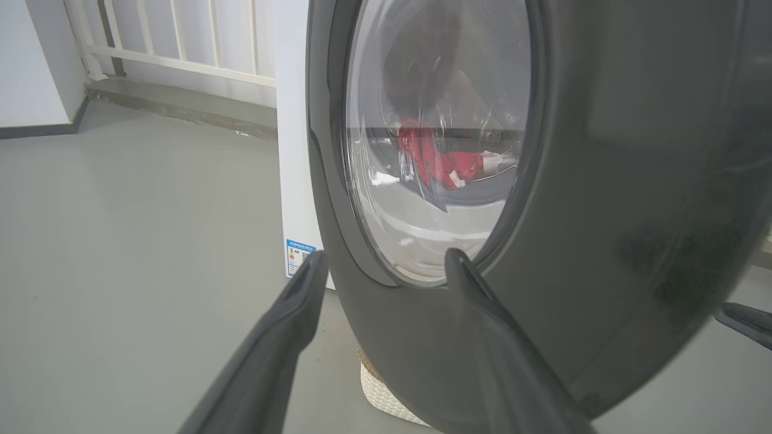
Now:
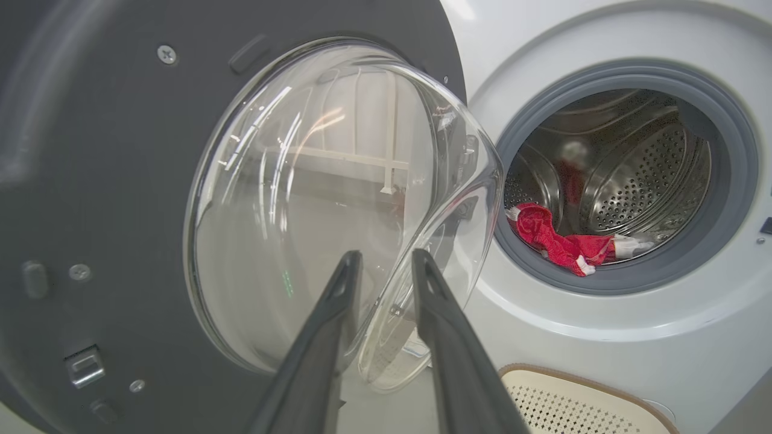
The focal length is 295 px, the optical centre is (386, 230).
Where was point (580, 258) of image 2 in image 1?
[453, 173]
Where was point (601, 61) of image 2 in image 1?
out of view
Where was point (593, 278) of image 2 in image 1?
[462, 190]
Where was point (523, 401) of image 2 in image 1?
hidden
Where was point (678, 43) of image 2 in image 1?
out of view
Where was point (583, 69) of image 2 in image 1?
out of view
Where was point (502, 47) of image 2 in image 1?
out of view
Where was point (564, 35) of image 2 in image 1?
out of view
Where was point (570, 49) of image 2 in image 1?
out of view
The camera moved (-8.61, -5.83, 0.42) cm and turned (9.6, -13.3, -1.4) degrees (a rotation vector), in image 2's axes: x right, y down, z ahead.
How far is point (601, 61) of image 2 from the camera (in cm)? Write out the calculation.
In image 1: out of view, so can't triangulate
Depth by eye ≈ 35.6 cm
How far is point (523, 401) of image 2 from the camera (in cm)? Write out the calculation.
In image 1: hidden, so can't triangulate
Depth by eye ≈ 55.5 cm
